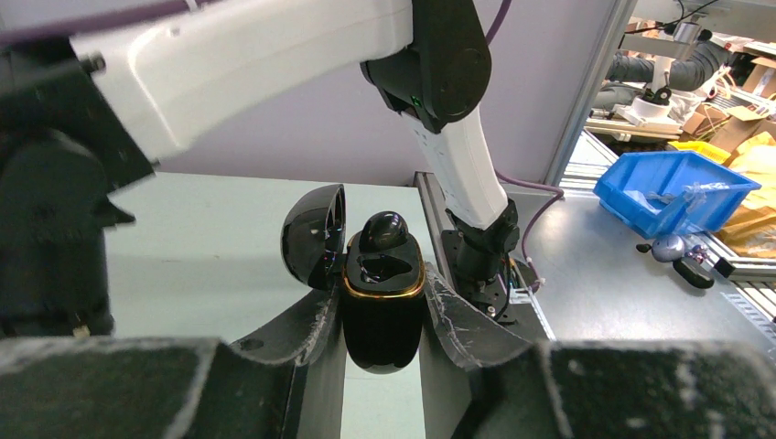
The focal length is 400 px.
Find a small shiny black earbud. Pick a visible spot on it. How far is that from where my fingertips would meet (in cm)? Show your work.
Where the fingertips would meet: at (386, 270), depth ≈ 14.9 cm
Small shiny black earbud: at (383, 233), depth ≈ 12.1 cm
Forward = object depth - fingertip depth = 12.1 - 14.9 = -2.8 cm
Right of the fingertips ≈ -0.1 cm
Down from the fingertips ≈ -1.5 cm
Distance = sqrt(forward^2 + right^2 + down^2) = sqrt((-2.8)^2 + (-0.1)^2 + (-1.5)^2) = 3.2 cm
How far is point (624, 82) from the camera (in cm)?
130.4
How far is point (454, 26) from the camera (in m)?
0.261
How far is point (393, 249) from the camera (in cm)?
12.1
